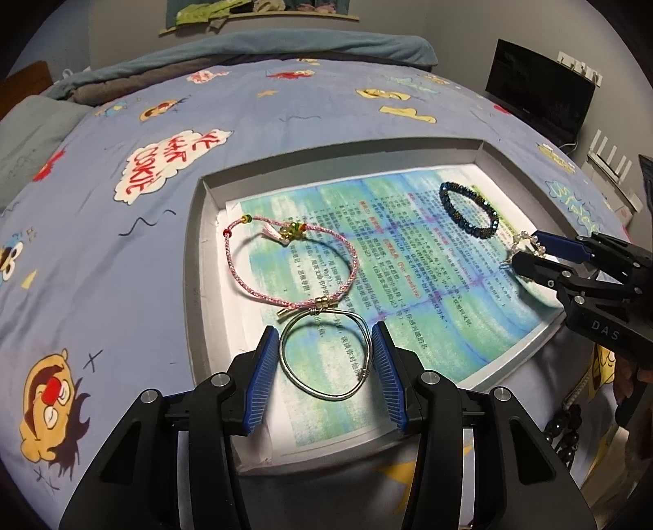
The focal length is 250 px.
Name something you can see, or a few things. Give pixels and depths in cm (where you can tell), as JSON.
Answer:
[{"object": "shallow grey tray", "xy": [195, 261], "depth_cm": 12.9}, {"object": "thin silver wire bangle", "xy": [327, 356]}, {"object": "pink braided cord bracelet", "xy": [291, 265]}]

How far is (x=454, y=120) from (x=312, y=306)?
44.9cm

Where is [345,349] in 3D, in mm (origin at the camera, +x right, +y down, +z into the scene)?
(10, 42, 126)

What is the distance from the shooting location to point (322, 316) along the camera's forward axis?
137 millimetres

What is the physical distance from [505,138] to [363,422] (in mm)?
549

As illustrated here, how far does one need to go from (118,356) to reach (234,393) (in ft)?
0.348

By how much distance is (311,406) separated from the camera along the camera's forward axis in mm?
107

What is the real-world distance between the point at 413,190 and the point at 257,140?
182 mm

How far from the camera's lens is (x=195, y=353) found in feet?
0.304

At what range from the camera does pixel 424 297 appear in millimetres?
146

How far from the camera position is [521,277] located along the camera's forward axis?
15.3 centimetres

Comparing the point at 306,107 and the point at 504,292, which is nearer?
the point at 504,292

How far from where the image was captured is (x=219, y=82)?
1.585 ft

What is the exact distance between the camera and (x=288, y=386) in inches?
4.44

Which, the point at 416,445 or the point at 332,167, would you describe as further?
the point at 332,167

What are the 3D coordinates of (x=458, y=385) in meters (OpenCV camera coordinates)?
(0.068, 0.060, 0.108)

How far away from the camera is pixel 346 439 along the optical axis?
0.314ft

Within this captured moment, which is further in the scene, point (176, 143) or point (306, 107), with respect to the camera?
point (306, 107)
